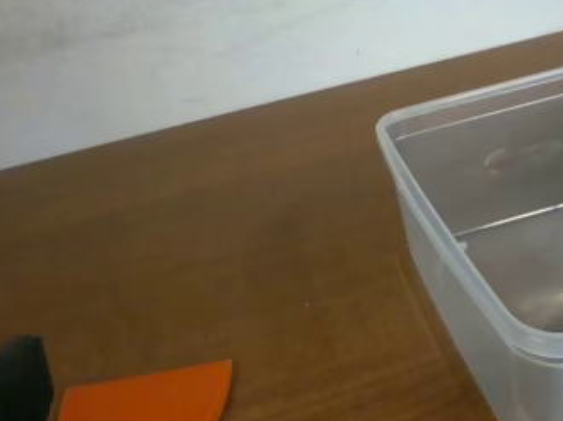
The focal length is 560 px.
tool tip to the orange scraper = 23.1 centimetres
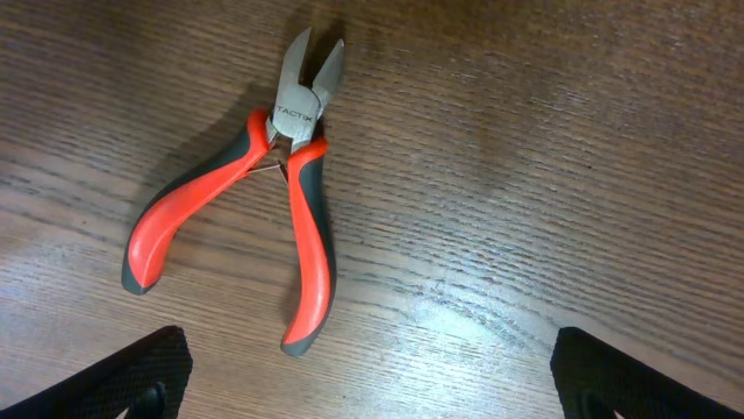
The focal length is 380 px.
tool tip to the handle at (x=210, y=178) = 6.7 centimetres
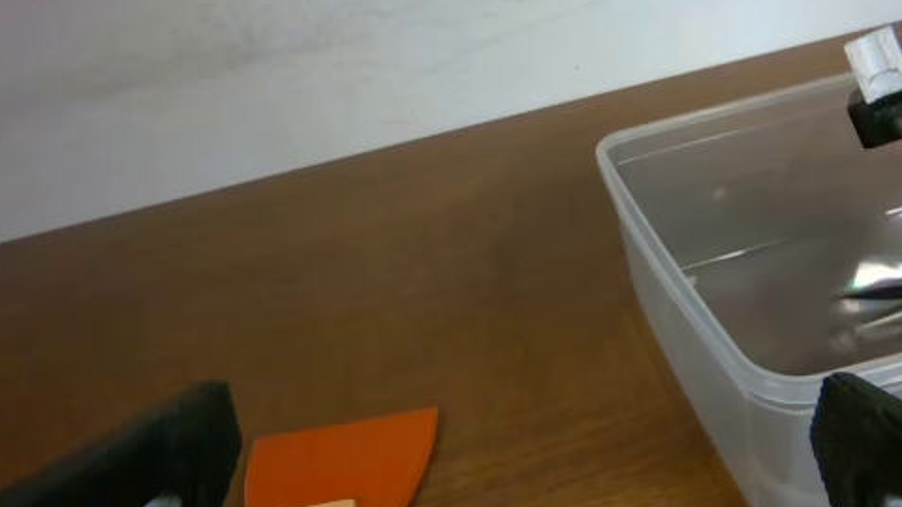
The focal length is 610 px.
tool tip to the orange scraper at (x=359, y=460) = 23.1 centimetres
